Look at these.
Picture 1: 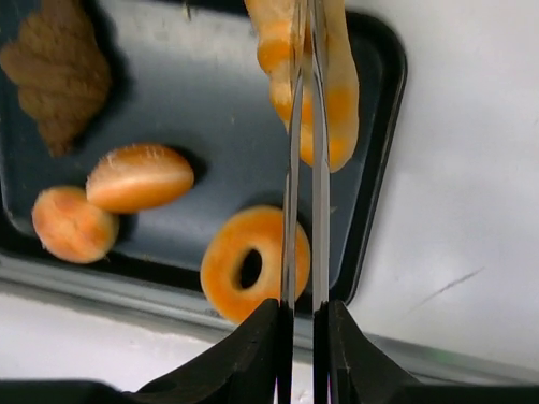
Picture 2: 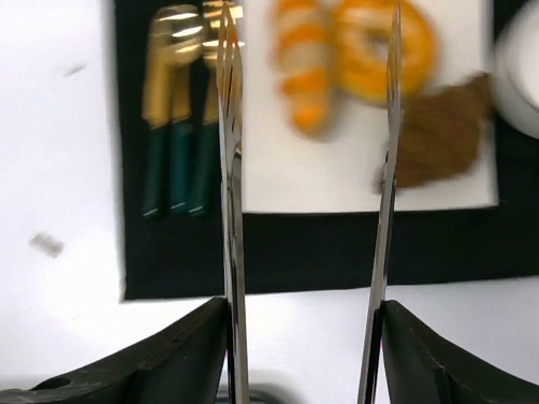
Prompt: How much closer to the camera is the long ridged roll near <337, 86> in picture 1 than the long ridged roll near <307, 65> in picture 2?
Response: 4.4 inches

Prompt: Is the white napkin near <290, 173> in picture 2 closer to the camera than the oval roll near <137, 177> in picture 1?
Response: No

